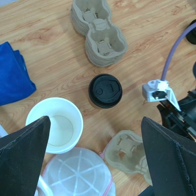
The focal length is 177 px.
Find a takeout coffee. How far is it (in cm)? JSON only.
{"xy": [104, 91], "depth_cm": 43.8}
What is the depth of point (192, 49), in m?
0.66
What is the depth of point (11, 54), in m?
0.48
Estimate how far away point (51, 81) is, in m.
0.53
